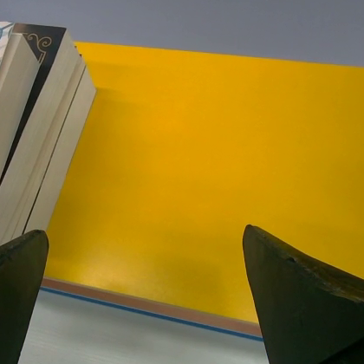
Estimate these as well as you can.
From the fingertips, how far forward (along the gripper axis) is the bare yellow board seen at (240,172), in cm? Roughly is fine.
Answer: approximately 8 cm
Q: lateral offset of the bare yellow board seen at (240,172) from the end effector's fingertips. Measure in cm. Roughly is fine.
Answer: 6 cm right
